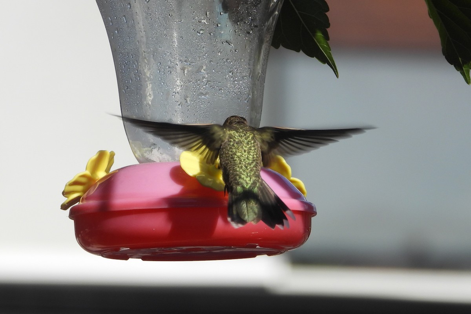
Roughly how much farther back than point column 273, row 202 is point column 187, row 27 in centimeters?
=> 6.4
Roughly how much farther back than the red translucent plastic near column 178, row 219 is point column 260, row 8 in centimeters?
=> 9.3
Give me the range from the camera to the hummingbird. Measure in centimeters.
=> 42.0
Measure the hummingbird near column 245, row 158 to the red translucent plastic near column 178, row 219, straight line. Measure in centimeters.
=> 5.2
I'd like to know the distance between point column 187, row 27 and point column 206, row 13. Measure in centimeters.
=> 1.2
